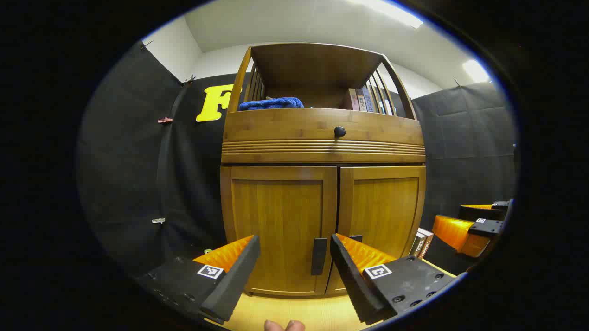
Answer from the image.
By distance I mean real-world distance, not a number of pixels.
The spot at (x=212, y=200) and the spot at (x=236, y=270) are 32.7 inches apart.
The picture puts the spot at (x=212, y=200) at a depth of 29.9 inches.
The difference in camera distance, the spot at (x=193, y=170) minus the spot at (x=402, y=169), is 16.6 inches.
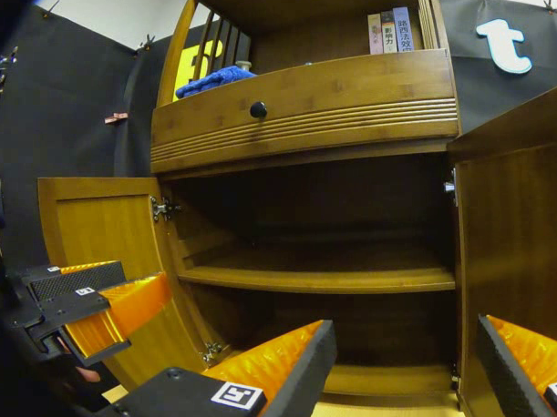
The spot at (x=300, y=149) and the spot at (x=417, y=397) are 25.4 inches apart.
The picture puts the spot at (x=397, y=320) at a depth of 28.6 inches.
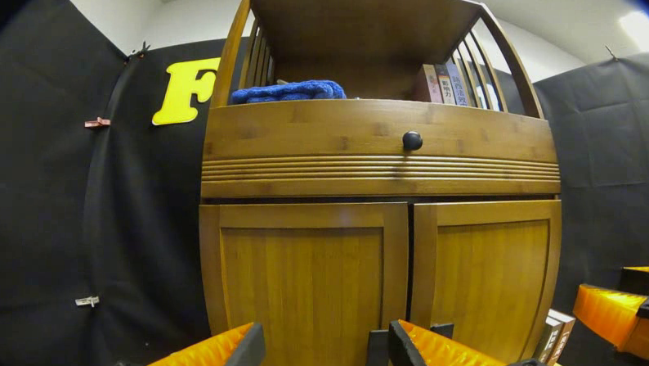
The spot at (x=208, y=214) and the spot at (x=145, y=347) are 36.9 inches apart.
The picture puts the spot at (x=208, y=214) at a depth of 13.0 inches.
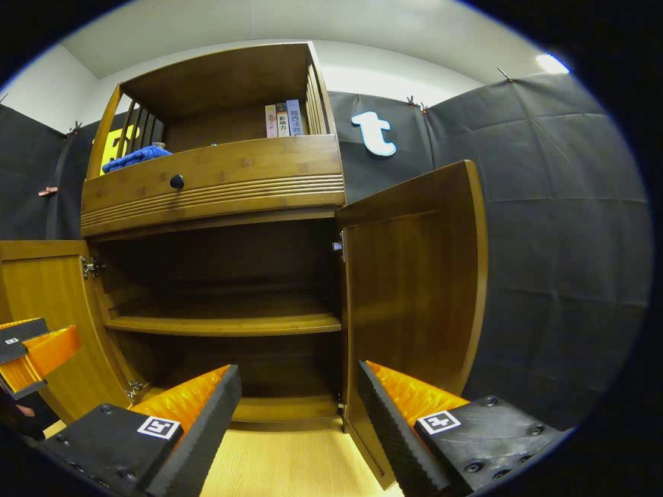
The spot at (x=350, y=377) and the spot at (x=311, y=351) are 17.6 inches apart.
The picture puts the spot at (x=366, y=128) at a depth of 39.5 inches.
